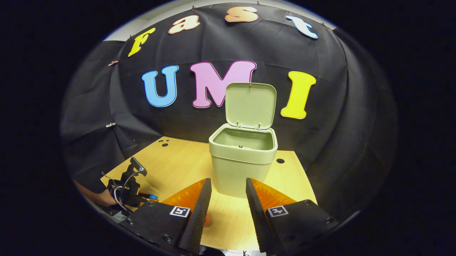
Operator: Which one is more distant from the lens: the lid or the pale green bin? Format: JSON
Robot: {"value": "pale green bin"}
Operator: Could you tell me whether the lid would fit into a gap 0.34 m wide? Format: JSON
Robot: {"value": true}
